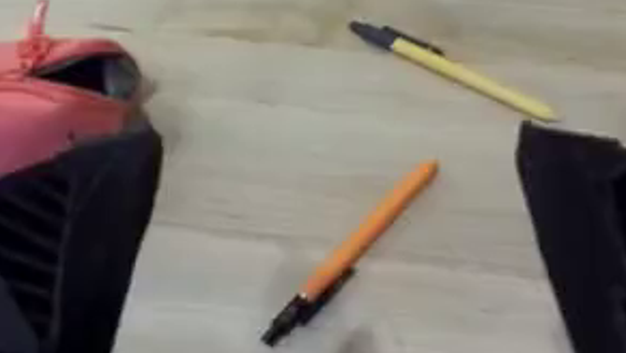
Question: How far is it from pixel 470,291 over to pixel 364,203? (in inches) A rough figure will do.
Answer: About 3 inches, straight-line.

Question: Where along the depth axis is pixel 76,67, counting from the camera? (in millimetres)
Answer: I'd estimate 469 millimetres.

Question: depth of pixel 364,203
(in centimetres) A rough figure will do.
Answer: Estimated at 48 centimetres.

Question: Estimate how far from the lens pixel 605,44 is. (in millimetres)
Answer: I'd estimate 503 millimetres.

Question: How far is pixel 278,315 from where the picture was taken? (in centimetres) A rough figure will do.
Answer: 45 centimetres or so.

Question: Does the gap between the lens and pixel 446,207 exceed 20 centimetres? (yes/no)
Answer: Yes

